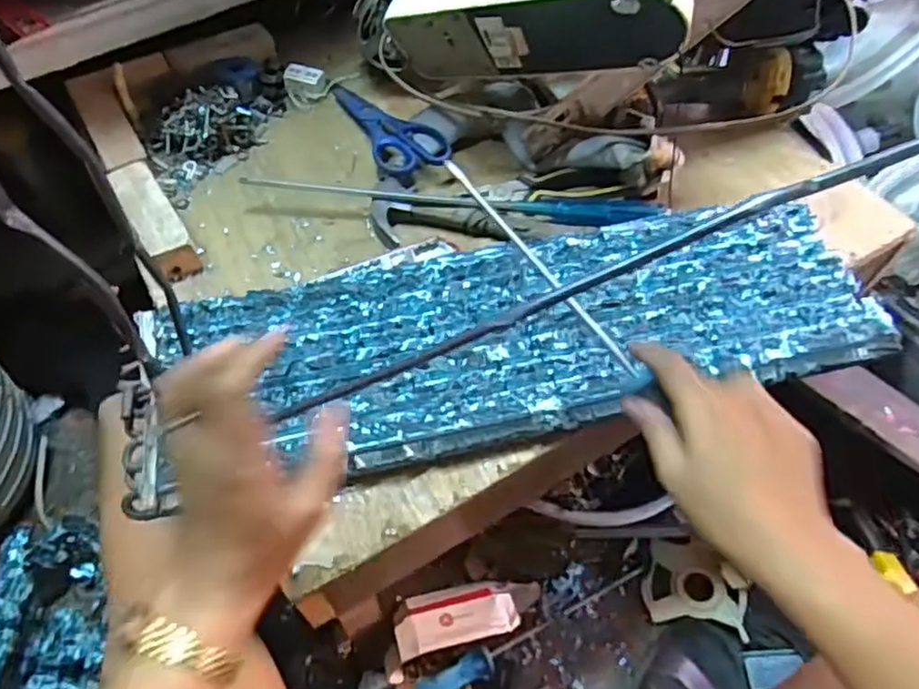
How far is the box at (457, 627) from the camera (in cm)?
71.1
